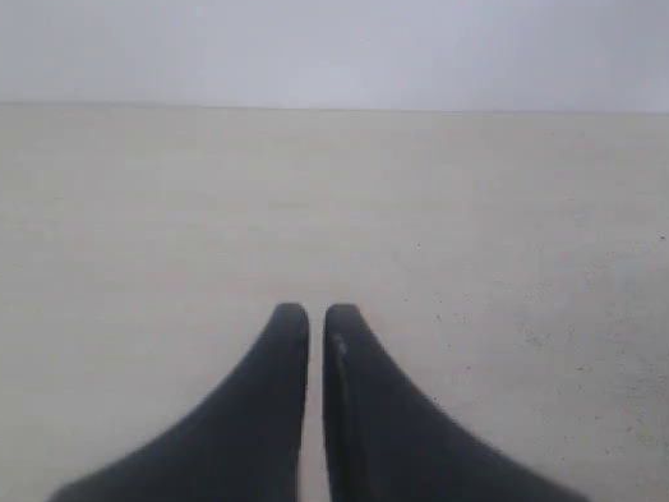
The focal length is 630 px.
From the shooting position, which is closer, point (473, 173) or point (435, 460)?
point (435, 460)

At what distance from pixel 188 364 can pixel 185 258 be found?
106mm

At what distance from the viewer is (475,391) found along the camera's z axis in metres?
0.353

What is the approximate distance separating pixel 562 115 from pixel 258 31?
32.4cm

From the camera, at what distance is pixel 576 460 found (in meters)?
0.318

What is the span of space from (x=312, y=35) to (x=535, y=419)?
424mm

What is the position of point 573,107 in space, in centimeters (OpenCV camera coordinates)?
(25.1, -15.0, 65.7)

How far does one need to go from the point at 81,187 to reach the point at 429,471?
1.753 ft

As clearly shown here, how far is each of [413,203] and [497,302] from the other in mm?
129

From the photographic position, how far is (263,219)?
49.6 centimetres

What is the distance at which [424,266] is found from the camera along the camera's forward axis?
44.6 cm

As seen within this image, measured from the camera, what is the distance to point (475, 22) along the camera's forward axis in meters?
0.599

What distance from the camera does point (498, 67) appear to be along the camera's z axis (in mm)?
628

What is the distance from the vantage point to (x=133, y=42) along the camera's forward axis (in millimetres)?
619

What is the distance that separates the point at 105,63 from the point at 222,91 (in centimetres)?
12.1

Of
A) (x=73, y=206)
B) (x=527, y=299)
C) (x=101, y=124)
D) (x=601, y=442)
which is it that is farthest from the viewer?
(x=101, y=124)

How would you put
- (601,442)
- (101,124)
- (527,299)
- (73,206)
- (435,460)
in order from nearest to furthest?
1. (435,460)
2. (601,442)
3. (527,299)
4. (73,206)
5. (101,124)

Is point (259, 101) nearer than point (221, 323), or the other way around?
point (221, 323)

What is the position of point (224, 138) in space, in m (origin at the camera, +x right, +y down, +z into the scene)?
(-0.110, -0.112, 0.617)

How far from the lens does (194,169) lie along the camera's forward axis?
22.29 inches

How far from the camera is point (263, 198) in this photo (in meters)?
0.521

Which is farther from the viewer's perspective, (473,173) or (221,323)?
(473,173)

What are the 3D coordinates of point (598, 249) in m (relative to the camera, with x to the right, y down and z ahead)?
(0.190, -0.001, 0.460)
